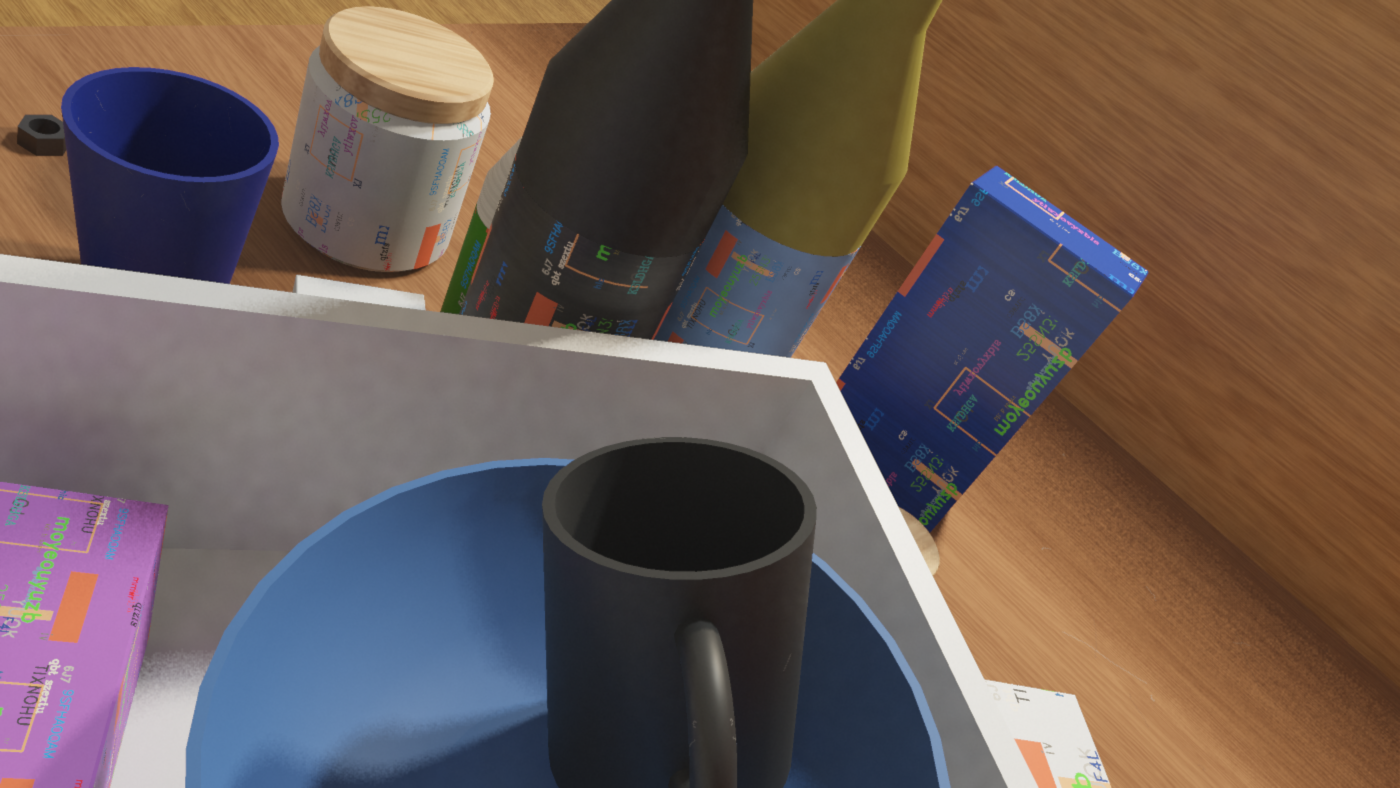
Input: What's the camera's distance to the box at column 979, row 339?
A) 26.9 cm
B) 51.2 cm
Output: B
Input: What's the camera's distance to the cup at column 167, row 141?
A) 29.6 cm
B) 44.6 cm
C) 13.0 cm
D) 19.6 cm
Output: B
Input: What's the camera's distance to the nut at column 41, row 135?
A) 49.4 cm
B) 95.0 cm
C) 25.7 cm
D) 182.6 cm
Output: A
Input: What's the camera's distance to the jar at column 385, row 139?
A) 22.8 cm
B) 48.1 cm
Output: B
Input: What's the camera's distance to the spot at column 1061, row 736?
A) 121.8 cm
B) 68.5 cm
C) 38.6 cm
Output: C
